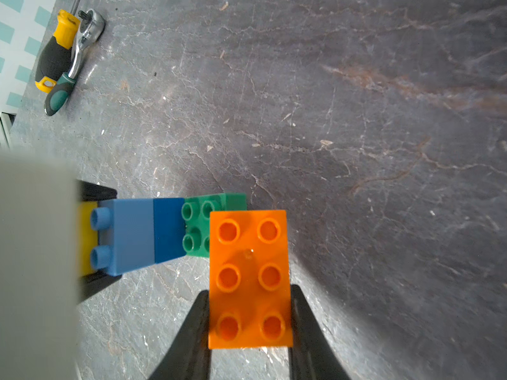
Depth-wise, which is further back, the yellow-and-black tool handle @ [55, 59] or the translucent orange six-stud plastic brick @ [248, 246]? yellow-and-black tool handle
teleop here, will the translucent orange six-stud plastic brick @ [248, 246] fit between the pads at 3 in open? yes
